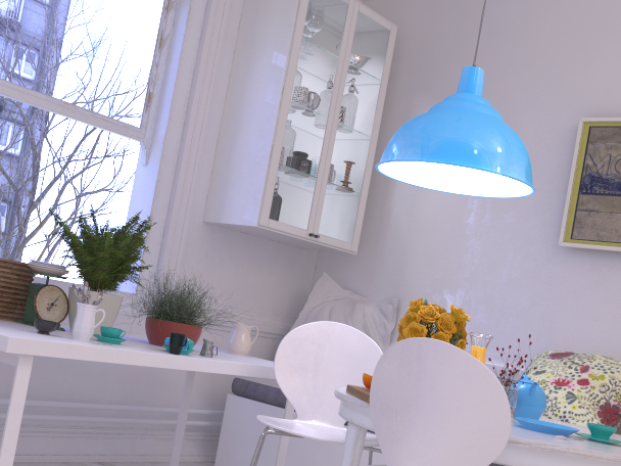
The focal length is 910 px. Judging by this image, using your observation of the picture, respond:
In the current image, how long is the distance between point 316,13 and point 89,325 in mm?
2215

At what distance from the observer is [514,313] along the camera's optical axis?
4.50 meters

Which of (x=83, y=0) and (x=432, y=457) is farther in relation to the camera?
(x=83, y=0)

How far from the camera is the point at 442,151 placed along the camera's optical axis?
2982 millimetres

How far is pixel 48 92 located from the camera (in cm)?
413

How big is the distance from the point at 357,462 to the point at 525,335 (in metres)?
2.00

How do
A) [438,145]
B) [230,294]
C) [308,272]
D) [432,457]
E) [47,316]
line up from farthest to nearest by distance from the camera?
[308,272] > [230,294] > [47,316] > [438,145] > [432,457]

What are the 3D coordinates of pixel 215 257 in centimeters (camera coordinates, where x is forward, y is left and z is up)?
(477, 50, -13)

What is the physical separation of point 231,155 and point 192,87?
391 millimetres

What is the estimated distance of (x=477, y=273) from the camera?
4675mm

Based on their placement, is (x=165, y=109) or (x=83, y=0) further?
(x=165, y=109)

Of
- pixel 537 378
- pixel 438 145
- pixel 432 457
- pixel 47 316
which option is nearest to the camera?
pixel 432 457

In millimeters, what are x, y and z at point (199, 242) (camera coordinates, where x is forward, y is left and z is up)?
(4680, 572, -51)

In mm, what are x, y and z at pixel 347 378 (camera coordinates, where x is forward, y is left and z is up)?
(3513, -146, -569)

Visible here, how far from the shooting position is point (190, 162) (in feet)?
15.1

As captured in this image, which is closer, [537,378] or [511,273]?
[537,378]

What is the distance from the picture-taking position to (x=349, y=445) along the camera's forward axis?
269 cm

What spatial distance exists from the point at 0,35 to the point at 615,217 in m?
2.86

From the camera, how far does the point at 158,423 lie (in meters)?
4.47

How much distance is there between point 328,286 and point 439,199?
2.62ft

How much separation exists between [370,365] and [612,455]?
50.9 inches

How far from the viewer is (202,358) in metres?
3.41

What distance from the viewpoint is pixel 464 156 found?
2.97 m
